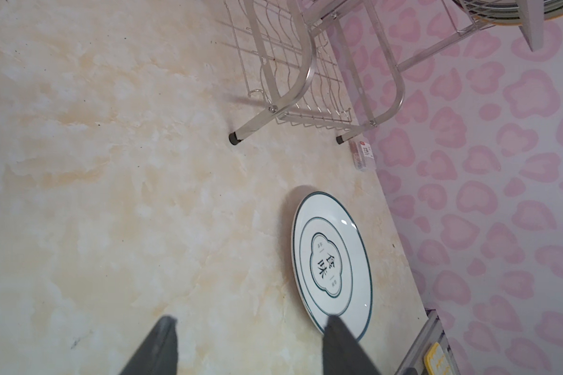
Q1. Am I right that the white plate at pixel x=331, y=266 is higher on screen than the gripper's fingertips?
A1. yes

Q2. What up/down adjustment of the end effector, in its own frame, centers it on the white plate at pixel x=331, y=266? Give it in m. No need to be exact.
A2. down: 0.28 m

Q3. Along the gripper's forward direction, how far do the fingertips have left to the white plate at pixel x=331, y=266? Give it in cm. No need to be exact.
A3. approximately 30 cm

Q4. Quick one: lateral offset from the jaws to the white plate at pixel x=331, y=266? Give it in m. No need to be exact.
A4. right: 0.13 m

